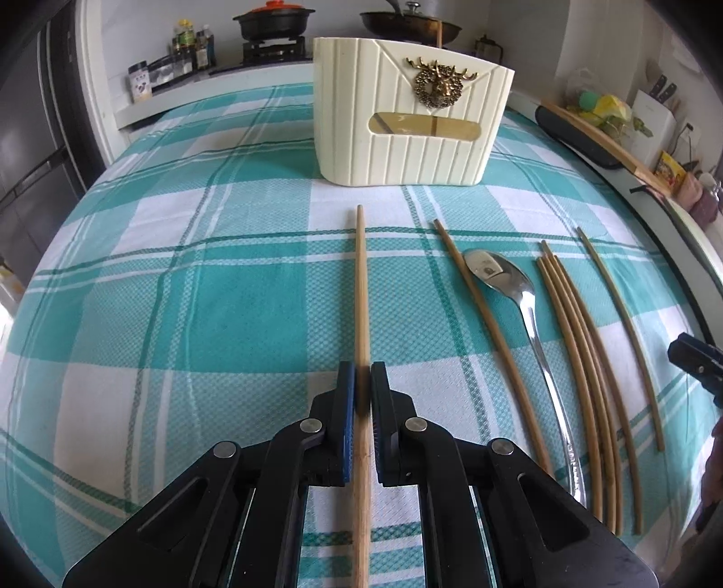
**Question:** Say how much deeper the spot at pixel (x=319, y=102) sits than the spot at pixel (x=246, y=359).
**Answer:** 0.049m

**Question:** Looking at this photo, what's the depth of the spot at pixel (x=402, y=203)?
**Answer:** 0.211m

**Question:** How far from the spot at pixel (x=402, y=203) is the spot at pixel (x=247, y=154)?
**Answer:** 0.183m

